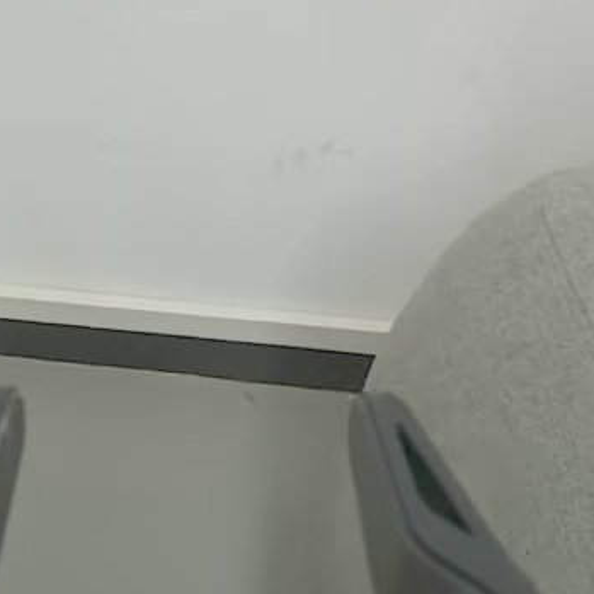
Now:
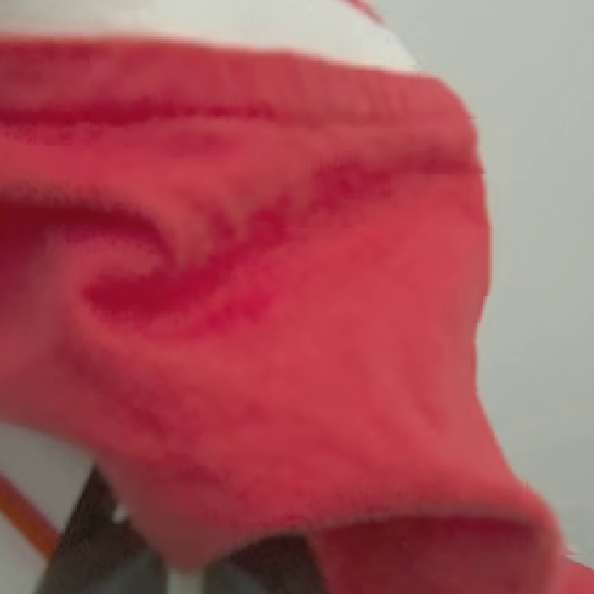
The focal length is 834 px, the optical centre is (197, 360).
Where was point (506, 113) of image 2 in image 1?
out of view
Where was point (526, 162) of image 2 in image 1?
out of view
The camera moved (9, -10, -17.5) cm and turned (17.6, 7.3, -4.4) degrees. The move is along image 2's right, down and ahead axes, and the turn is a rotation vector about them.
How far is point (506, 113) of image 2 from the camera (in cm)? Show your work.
Match in image 1: out of view, so can't triangulate
Depth ≈ 61.6 cm
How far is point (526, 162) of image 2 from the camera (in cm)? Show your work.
Match in image 1: out of view, so can't triangulate
Depth ≈ 62.8 cm
